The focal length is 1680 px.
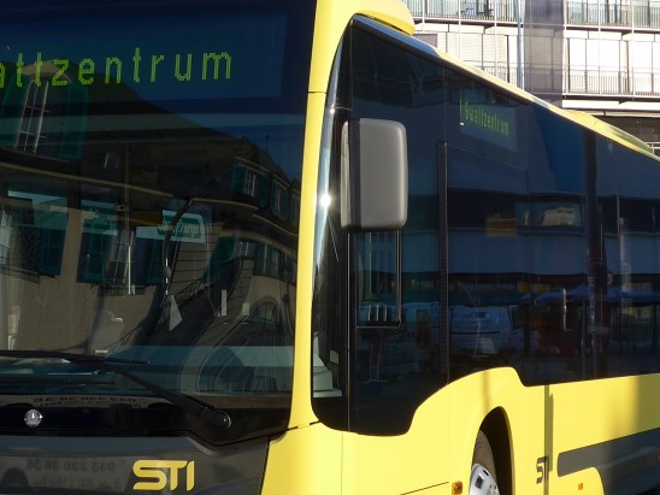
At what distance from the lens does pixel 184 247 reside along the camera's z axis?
23.2 feet

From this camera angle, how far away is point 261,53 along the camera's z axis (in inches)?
285

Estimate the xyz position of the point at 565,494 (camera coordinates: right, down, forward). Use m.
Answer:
(1.48, 1.55, 10.54)

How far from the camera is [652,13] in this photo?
210 feet

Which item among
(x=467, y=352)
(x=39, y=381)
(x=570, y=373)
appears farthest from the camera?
(x=570, y=373)

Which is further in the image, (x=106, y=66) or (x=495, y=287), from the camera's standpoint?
(x=495, y=287)

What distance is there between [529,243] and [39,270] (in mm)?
3761

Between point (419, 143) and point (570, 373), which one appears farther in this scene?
point (570, 373)

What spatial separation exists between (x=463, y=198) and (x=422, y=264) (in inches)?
34.4

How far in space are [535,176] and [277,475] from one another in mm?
4035

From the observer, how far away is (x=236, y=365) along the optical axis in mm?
6940

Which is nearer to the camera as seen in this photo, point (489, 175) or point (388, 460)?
point (388, 460)

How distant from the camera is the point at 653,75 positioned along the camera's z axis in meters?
63.4

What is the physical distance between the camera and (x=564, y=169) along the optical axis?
36.3ft

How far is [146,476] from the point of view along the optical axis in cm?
691

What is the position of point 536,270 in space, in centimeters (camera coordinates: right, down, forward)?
(124, 14, 1017)

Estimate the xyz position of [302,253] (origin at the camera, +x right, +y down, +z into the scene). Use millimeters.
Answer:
(-113, 26, 6996)

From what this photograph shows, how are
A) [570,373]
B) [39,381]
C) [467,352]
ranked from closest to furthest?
[39,381] < [467,352] < [570,373]

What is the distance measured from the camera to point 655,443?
1328 cm

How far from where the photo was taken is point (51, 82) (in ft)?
24.3

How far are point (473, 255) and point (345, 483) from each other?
2204 millimetres

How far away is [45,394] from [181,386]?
61 centimetres

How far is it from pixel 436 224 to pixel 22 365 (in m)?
2.33
